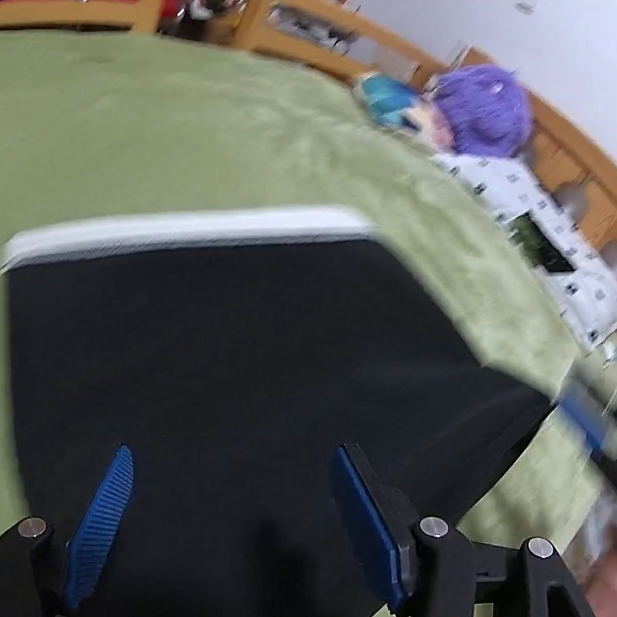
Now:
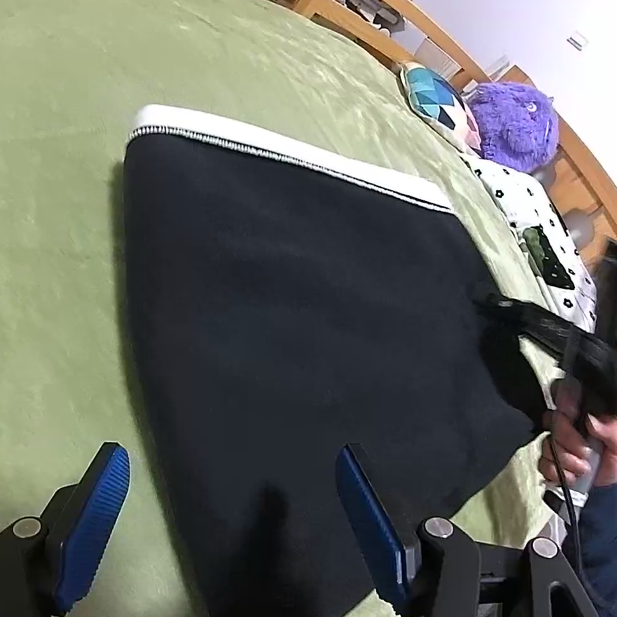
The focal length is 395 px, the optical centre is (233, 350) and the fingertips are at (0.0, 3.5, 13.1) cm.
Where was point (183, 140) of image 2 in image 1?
[49, 265]
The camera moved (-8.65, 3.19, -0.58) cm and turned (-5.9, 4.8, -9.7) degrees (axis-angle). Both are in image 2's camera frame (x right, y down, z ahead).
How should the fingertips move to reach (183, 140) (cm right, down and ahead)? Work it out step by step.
In image 1: (49, 265)
Lens distortion: noticeable, but triangulation still works here
Corrected for the turn = (49, 265) rotated by (5.9, -4.8, 9.7) degrees = (22, 181)
Parallax in x = 22 - 183 = -161 px
Pixels from centre = 22 - 233 = -211 px
Depth = (focal length * move right - pixels from centre * move ahead) / parallax = (395 * (-8.65) - (-211) * (-0.58)) / (-161) = (-3416.75 - 122.38) / (-161) = -3539.13 / (-161) = 22.0 cm
Right of the camera: about -3.1 cm
Down from the camera: about -13.1 cm
Offset = (right, down, depth) - fingertips = (-3.1, -13.1, 22.0) - (0.0, 3.5, 13.1) = (-3.1, -16.6, 8.9) cm
Is that point where the fingertips would close? no
